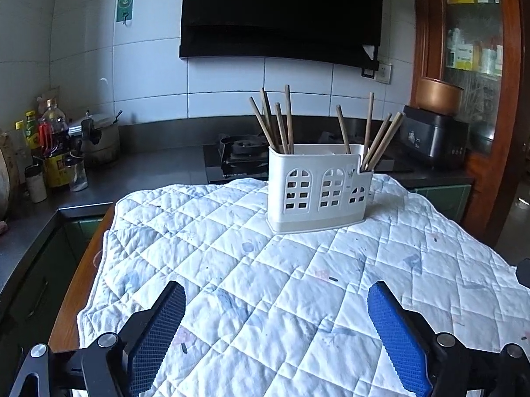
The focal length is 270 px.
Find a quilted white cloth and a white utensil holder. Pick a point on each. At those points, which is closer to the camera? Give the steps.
Quilted white cloth: pixel (284, 396), depth ≈ 21.1 cm
White utensil holder: pixel (318, 189), depth ≈ 44.8 cm
Depths: 21.1 < 44.8
Answer: quilted white cloth
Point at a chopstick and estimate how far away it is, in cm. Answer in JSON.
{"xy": [291, 148], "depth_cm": 41.0}
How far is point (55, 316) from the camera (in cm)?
46.4
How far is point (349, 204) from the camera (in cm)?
48.8
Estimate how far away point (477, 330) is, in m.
0.26
